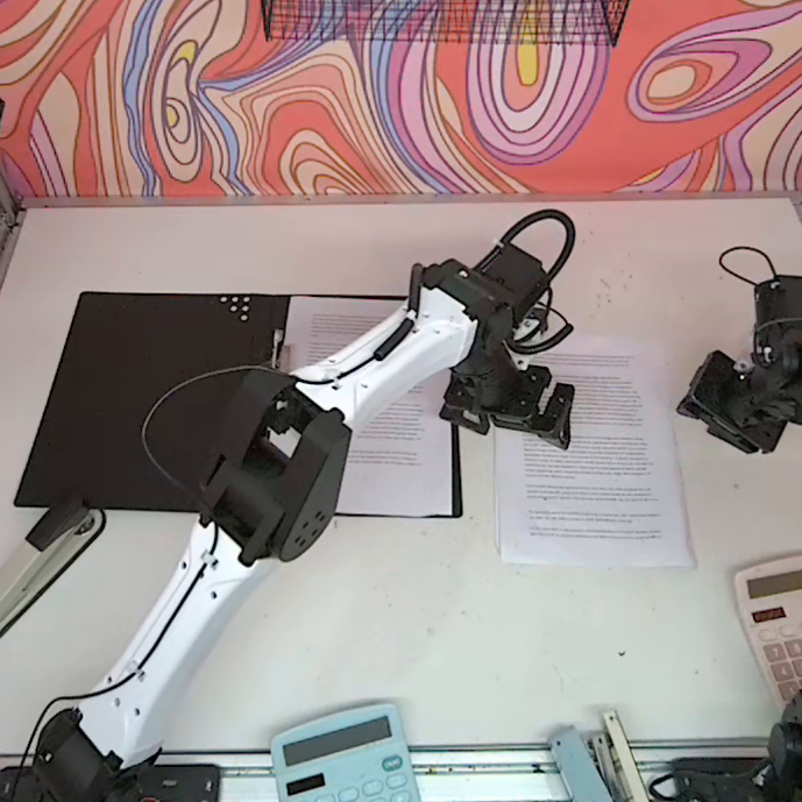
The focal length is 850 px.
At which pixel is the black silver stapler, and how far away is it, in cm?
(25, 581), 84.6 cm
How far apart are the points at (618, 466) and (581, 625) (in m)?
0.19
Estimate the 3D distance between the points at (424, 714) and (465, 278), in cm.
40.9
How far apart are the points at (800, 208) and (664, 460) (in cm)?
51.4
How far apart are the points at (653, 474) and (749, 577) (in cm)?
15.3
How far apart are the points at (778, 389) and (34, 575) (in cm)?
74.2
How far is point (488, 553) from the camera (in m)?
0.91
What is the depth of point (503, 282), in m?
0.83
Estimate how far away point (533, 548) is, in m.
0.91
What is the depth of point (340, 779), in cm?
74.8
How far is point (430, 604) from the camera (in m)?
0.87
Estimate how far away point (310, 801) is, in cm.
73.3
